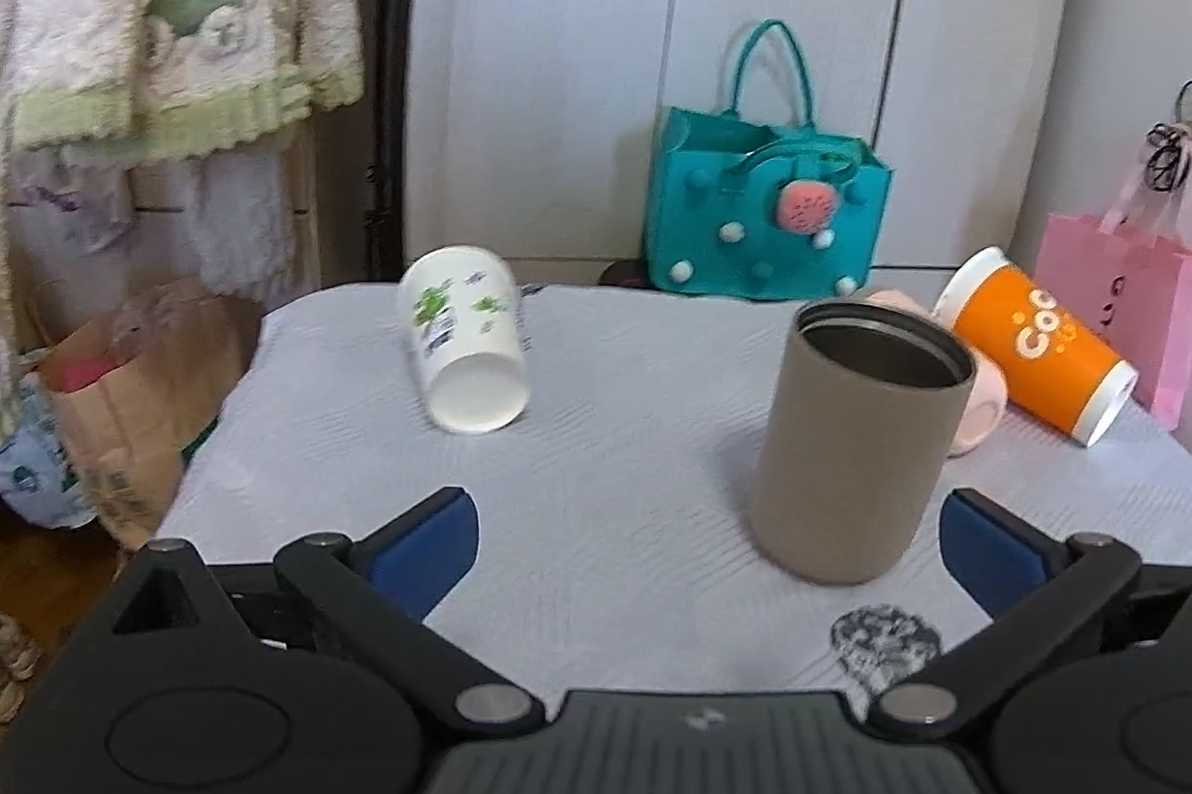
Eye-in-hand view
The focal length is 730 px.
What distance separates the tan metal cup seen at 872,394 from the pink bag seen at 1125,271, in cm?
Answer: 87.6 centimetres
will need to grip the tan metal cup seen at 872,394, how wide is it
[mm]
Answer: 70 millimetres
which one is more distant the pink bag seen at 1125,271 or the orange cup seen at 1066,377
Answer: the pink bag
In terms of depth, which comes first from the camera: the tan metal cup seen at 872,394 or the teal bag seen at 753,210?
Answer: the tan metal cup
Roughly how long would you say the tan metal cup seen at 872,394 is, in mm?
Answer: 116 millimetres
